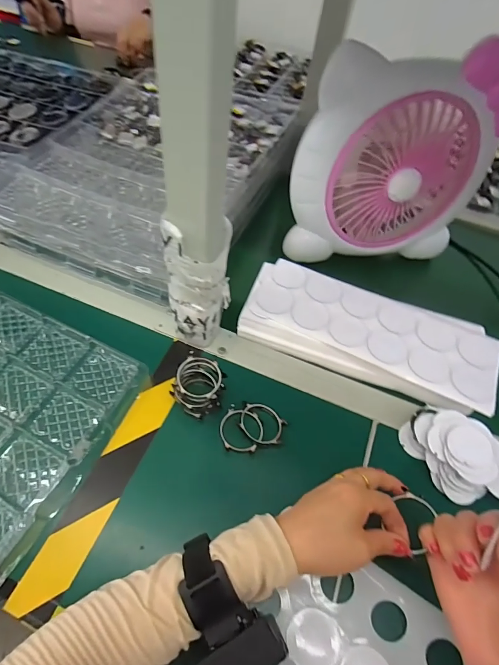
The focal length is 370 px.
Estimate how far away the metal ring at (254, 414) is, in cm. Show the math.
Edge pixels: (238, 423), (287, 423)
Actual span ≈ 5.1 cm
Span in the image = 287 − 238 = 49 px
Distance = focal length × actual span / span in the image = 370 × 5.1 / 49 = 38.5 cm
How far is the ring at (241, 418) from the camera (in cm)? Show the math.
Edge pixels: (239, 409), (239, 452)
Actual span ≈ 4.6 cm
Span in the image = 452 − 409 = 43 px
Distance = focal length × actual span / span in the image = 370 × 4.6 / 43 = 39.6 cm
